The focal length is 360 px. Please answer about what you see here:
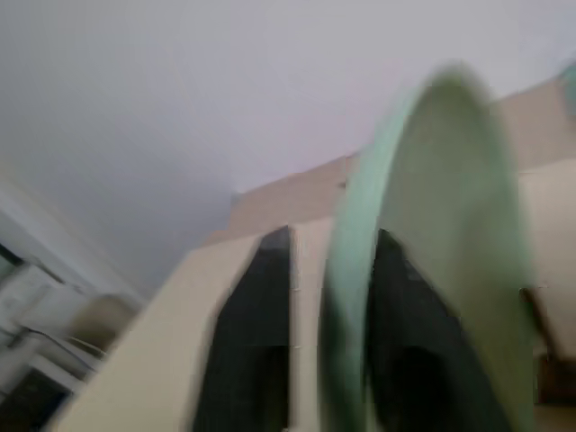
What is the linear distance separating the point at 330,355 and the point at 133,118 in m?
0.880

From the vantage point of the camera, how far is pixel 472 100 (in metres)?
0.158

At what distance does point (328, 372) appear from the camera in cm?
6.8

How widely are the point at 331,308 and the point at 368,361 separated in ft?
0.039

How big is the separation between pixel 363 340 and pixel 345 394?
0.011 meters

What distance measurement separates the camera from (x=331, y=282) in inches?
2.88

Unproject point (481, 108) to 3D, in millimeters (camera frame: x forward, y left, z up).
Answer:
(163, -92, 50)

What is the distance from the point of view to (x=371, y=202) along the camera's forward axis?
75 mm

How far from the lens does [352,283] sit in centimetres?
6.9

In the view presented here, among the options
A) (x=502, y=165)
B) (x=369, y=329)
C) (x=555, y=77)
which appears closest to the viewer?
(x=369, y=329)

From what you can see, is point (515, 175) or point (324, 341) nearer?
point (324, 341)

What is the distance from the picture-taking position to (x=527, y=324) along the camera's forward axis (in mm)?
183

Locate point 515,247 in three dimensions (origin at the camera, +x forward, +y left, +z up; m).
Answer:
(0.190, -0.125, -0.017)

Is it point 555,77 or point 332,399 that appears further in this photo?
point 555,77

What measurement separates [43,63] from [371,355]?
102.0 centimetres

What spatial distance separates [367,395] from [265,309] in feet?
0.084

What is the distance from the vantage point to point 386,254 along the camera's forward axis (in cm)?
7.1

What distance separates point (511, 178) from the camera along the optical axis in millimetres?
186

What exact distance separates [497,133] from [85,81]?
0.891 m

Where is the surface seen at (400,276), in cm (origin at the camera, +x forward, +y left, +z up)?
(6.6, -2.2, -1.1)

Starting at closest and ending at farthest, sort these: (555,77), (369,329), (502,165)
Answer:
(369,329) → (502,165) → (555,77)

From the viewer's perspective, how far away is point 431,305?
6.2 centimetres

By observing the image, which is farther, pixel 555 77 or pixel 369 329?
pixel 555 77
